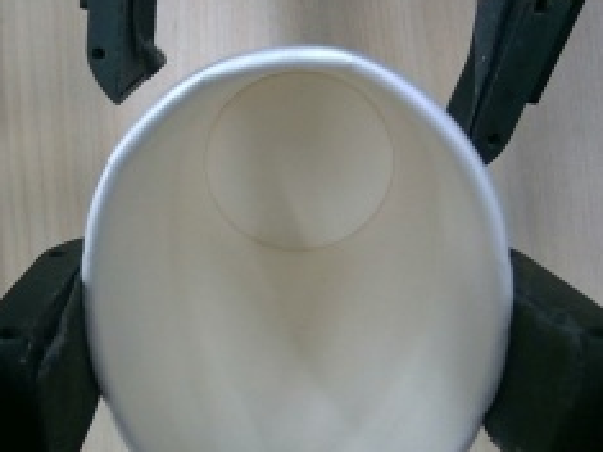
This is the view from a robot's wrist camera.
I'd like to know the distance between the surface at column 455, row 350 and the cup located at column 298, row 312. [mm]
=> 36 mm
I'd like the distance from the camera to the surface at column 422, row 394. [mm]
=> 90 mm
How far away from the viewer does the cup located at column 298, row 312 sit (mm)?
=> 115 mm
